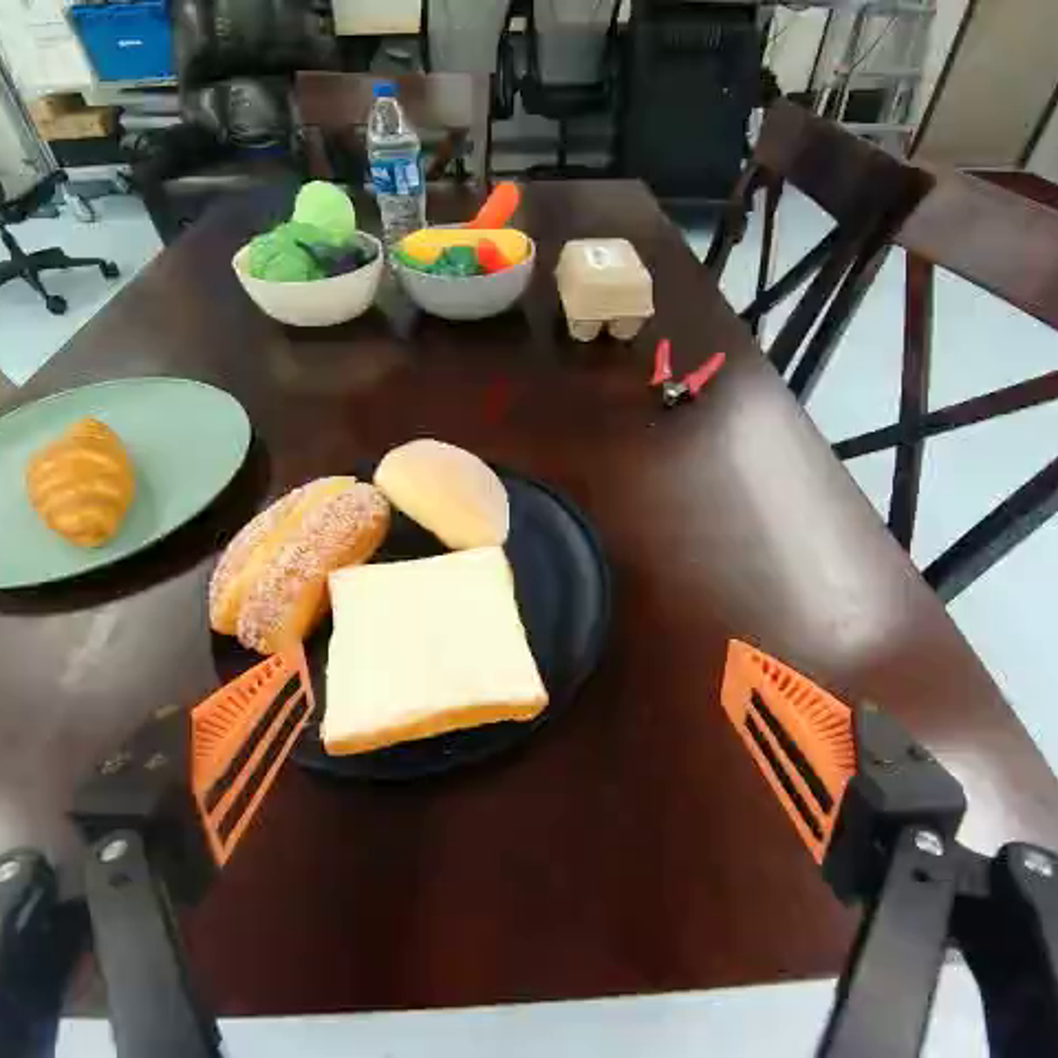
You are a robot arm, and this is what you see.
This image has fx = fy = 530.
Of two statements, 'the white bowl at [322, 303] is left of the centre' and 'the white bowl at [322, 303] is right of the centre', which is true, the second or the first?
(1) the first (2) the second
(1)
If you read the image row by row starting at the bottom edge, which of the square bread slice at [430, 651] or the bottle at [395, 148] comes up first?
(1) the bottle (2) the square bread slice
(2)
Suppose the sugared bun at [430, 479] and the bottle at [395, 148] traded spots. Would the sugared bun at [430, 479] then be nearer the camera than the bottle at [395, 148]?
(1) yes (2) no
(2)
